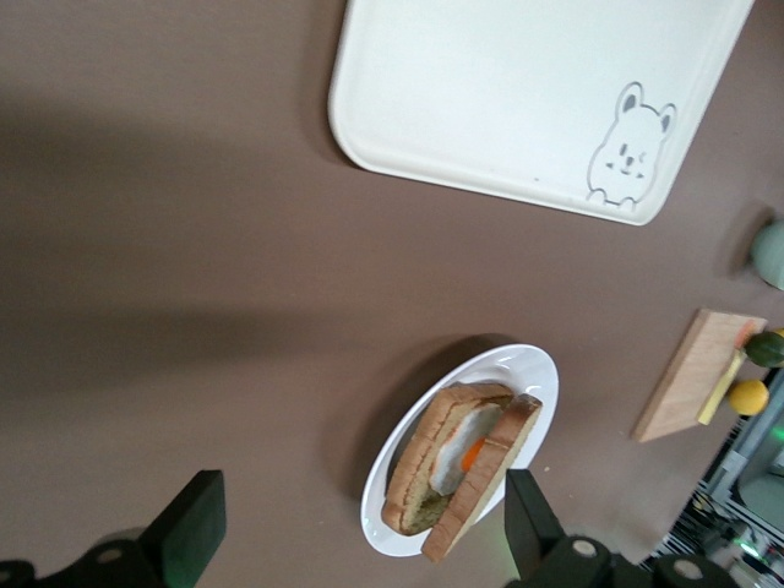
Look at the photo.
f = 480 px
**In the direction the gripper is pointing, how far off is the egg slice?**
21.8 cm

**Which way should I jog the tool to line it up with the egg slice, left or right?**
right

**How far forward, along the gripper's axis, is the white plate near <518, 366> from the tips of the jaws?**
25.3 cm

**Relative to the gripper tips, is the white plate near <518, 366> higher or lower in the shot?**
higher

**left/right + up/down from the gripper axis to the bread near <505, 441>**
9.2 cm to the right / 6.1 cm down

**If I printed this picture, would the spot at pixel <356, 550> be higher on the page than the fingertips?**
no

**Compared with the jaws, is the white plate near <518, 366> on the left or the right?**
right

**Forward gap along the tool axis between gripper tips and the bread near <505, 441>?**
18.7 cm

